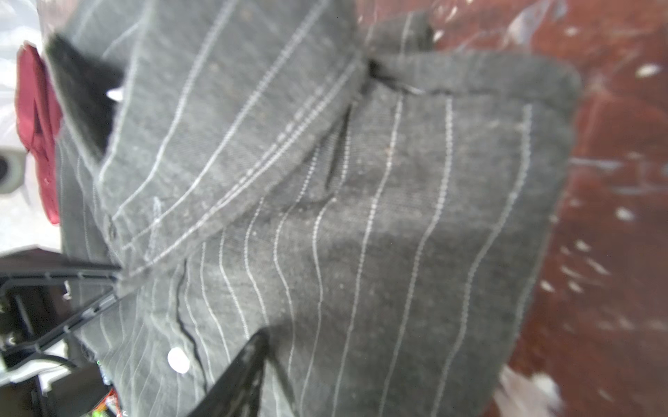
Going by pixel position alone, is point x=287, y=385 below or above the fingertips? below
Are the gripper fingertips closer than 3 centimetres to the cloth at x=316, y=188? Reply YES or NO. NO
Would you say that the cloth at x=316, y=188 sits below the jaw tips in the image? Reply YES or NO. NO
